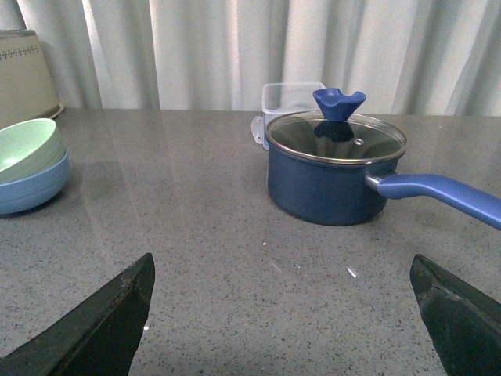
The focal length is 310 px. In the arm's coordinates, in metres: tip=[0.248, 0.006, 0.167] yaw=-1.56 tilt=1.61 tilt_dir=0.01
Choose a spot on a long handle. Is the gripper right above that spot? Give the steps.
Long handle: pixel (442, 195)
Going straight down, the gripper lands: below the image
Error right in the image ≈ 0.152 m
Error up in the image ≈ 0.153 m
Image right, in the arm's axes = (cos(yaw), sin(yaw)) = (cos(-1.56), sin(-1.56)) = (0.011, -1.000)
Image up, in the arm's axes = (-sin(yaw), cos(yaw)) = (1.000, 0.011)
Move = error right × image right + error up × image up = 0.152 × (0.011, -1.000) + 0.153 × (1.000, 0.011) = (0.155, -0.150) m
Target = tip + move = (0.248, 0.006) + (0.155, -0.150) = (0.403, -0.144) m
Distance to move = √(0.155² + (-0.150)²) = 0.216 m
Lined up (within 0.02 m)? 0.216 ≥ 0.02, so no
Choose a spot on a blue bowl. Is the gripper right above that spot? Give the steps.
Blue bowl: pixel (34, 189)
Going straight down, the gripper lands: below the image
Error right in the image ≈ -0.271 m
Error up in the image ≈ 0.248 m
Image right, in the arm's axes = (cos(yaw), sin(yaw)) = (cos(-1.56), sin(-1.56)) = (0.011, -1.000)
Image up, in the arm's axes = (-sin(yaw), cos(yaw)) = (1.000, 0.011)
Move = error right × image right + error up × image up = -0.271 × (0.011, -1.000) + 0.248 × (1.000, 0.011) = (0.245, 0.274) m
Target = tip + move = (0.248, 0.006) + (0.245, 0.274) = (0.493, 0.280) m
Distance to move = √(0.245² + 0.274²) = 0.368 m
Lined up (within 0.02 m)? 0.368 ≥ 0.02, so no
